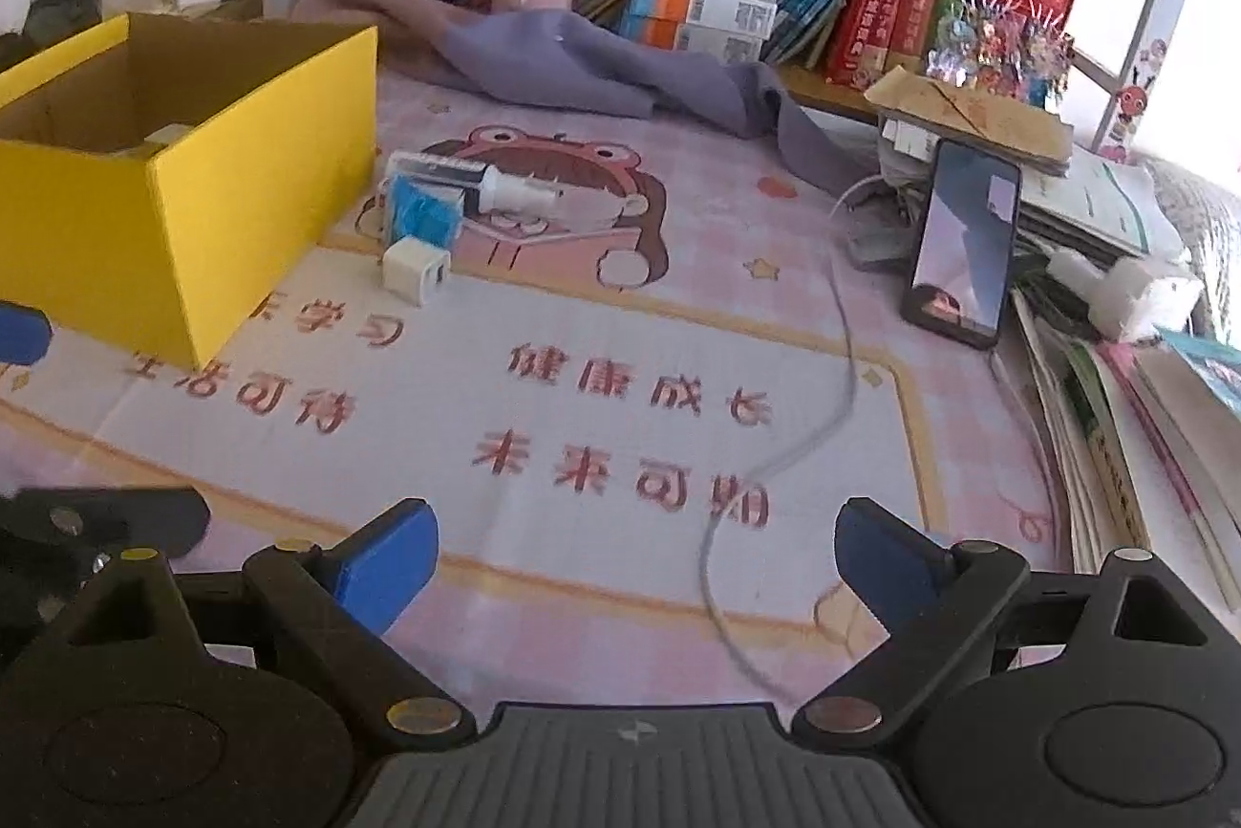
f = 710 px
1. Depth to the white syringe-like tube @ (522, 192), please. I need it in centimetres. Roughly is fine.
Looks like 45cm.
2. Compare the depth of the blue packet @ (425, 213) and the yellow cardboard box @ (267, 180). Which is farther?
The blue packet lies farther out.
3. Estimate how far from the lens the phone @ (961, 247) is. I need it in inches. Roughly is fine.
18in or so.
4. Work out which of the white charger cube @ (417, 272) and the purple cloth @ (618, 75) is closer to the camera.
Should be the white charger cube.
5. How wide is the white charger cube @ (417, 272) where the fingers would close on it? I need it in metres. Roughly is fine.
0.03m, roughly.
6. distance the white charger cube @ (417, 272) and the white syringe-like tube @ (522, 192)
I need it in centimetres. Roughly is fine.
About 11cm.
